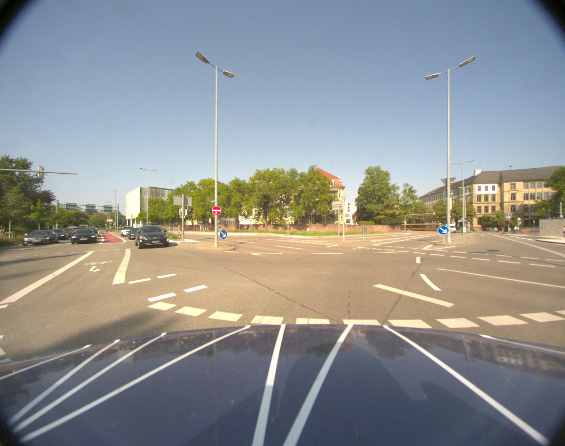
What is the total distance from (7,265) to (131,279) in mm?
8583

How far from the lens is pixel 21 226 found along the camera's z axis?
154 feet

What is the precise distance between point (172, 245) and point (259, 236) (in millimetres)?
10760

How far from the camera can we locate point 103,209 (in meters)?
52.0

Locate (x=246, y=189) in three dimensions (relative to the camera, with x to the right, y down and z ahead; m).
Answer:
(-11.49, -11.11, 61.23)

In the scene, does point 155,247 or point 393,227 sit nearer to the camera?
point 155,247

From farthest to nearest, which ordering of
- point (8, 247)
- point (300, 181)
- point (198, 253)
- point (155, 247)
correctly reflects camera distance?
point (300, 181)
point (8, 247)
point (155, 247)
point (198, 253)

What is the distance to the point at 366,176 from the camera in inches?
2696

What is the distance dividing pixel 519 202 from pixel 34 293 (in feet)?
389

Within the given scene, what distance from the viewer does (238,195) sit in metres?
59.4

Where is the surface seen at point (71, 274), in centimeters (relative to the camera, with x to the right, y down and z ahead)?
(-795, 183, 743)

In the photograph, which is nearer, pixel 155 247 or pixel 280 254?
pixel 280 254

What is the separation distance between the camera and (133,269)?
310 inches

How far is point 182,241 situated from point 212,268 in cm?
1418

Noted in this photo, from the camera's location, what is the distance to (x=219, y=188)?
59.7m

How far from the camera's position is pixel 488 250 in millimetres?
11491

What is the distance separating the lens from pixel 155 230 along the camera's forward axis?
52.6 feet

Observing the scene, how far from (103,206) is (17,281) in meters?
59.8

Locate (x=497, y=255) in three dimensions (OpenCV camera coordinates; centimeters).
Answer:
(1002, 144, 932)

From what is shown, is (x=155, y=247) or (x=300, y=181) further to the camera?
(x=300, y=181)

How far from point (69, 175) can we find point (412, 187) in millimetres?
72124

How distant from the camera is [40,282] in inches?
253

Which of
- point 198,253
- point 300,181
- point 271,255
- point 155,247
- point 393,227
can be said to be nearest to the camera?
point 271,255
